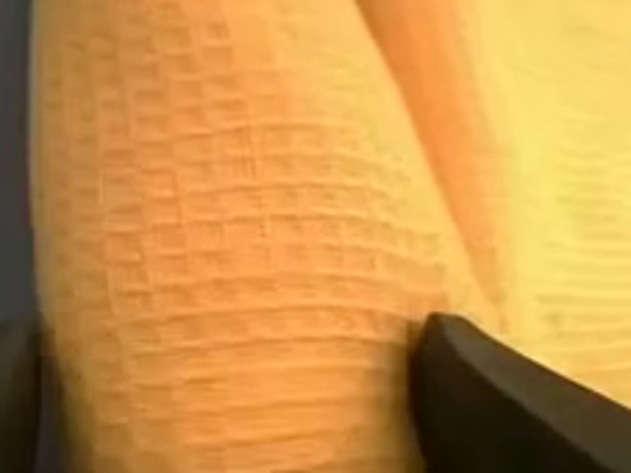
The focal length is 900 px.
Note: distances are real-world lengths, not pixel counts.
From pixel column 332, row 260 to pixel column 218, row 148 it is 2cm.
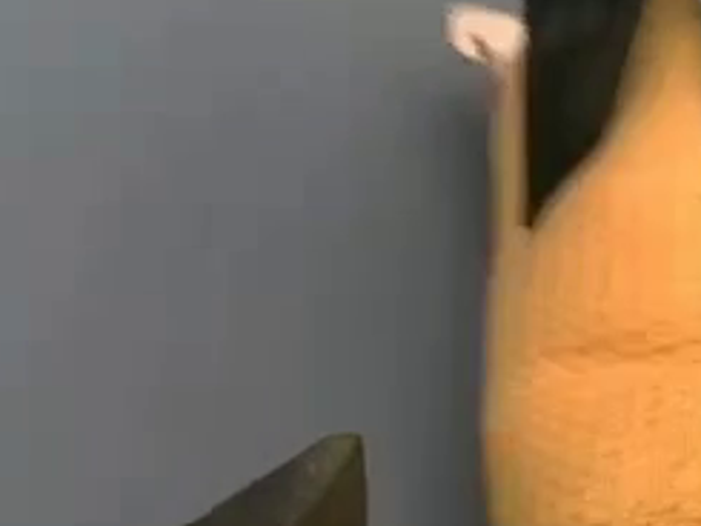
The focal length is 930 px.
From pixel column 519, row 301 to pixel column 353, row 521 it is 6cm.
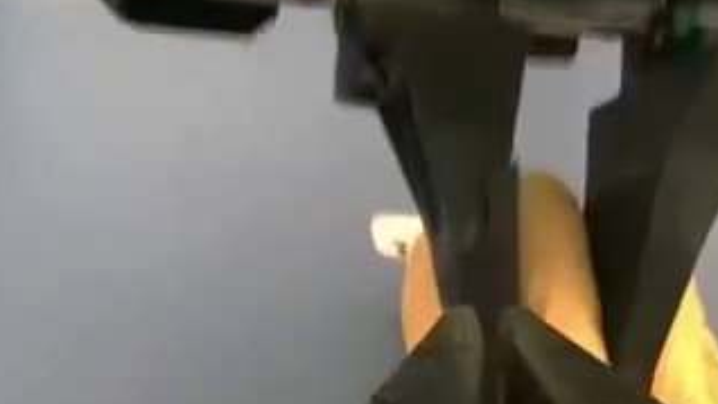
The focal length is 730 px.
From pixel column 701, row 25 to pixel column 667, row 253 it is 4cm.
